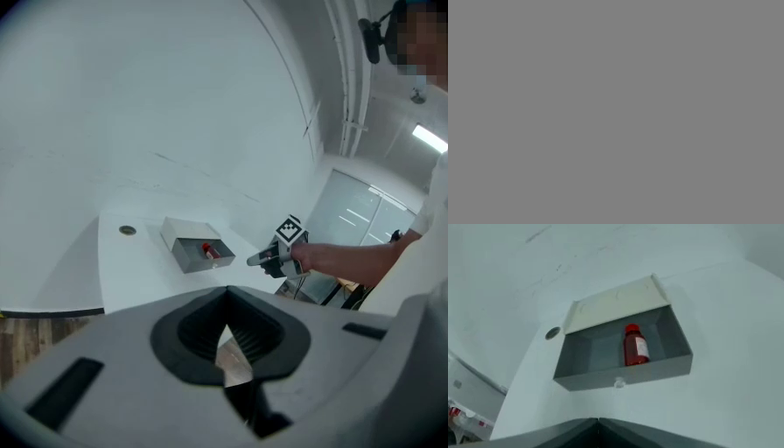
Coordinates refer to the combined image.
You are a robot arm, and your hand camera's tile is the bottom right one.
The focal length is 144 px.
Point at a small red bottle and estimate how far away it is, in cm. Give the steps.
Position in the image: (635, 344)
Endpoints: (623, 344), (645, 343)
Span in the image = √((645 - 623)² + (344 - 343)²) = 22 px
Physical span ≈ 4.0 cm
Distance = focal length × physical span / span in the image = 144 × 4.0 / 22 = 26.2 cm
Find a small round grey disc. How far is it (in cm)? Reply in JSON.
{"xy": [552, 332], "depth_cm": 51.6}
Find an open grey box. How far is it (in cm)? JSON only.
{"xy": [617, 375], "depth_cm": 22.2}
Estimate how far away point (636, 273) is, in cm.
44.1
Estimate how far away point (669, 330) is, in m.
0.241
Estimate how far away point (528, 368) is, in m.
0.422
